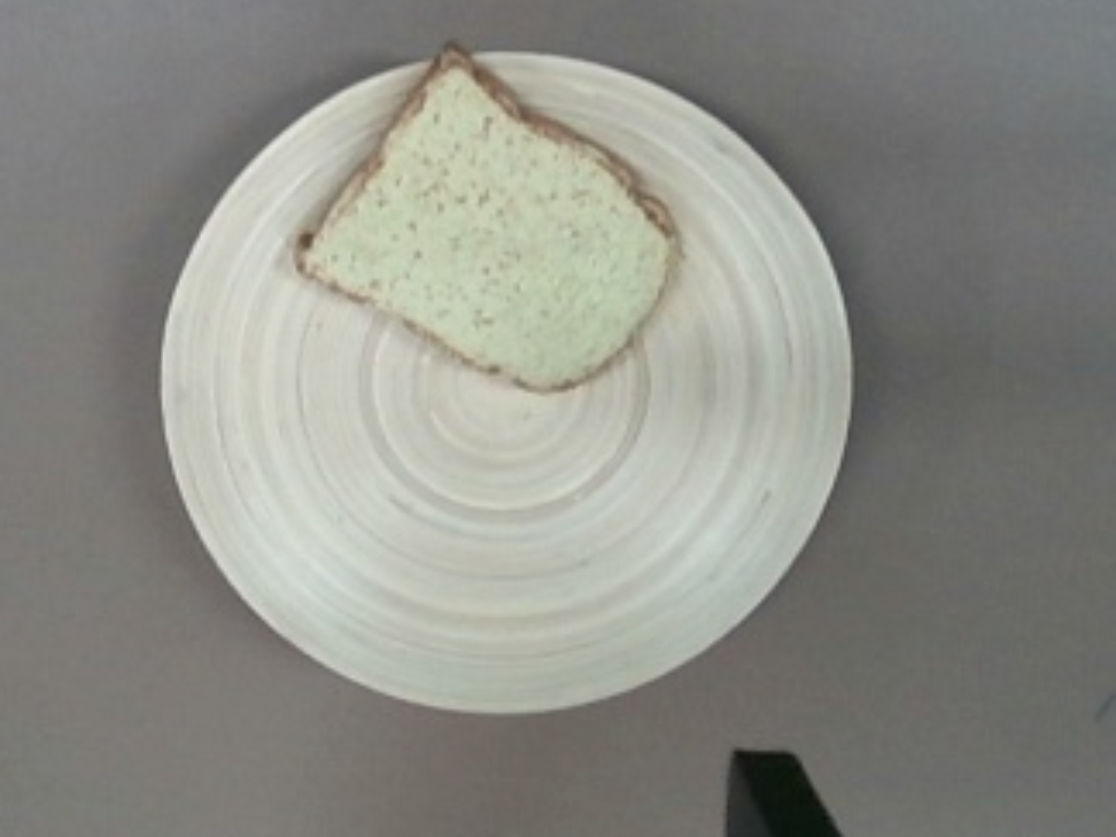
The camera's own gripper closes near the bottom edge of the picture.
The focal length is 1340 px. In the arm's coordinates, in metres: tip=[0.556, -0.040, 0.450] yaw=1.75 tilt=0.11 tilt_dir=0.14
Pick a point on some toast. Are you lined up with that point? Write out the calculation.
Toast: pixel (494, 225)
Where the gripper would land: (397, 278)
Offset right in the image ~ 0.042 m
Offset up in the image ~ 0.023 m
Image right, in the arm's axes = (cos(yaw), sin(yaw)) = (cos(1.75), sin(1.75)) = (-0.178, 0.984)
Image up, in the arm's axes = (-sin(yaw), cos(yaw)) = (-0.984, -0.178)
Move = offset right * image right + offset up * image up = 0.042 * (-0.178, 0.984) + 0.023 * (-0.984, -0.178) = (-0.030, 0.037) m
Target = tip + move = (0.556, -0.040) + (-0.030, 0.037) = (0.526, -0.003) m
Length of the move = sqrt((-0.030)**2 + 0.037**2) = 0.048 m
Lined up (within 0.02 m)? 0.048 >= 0.02, so no
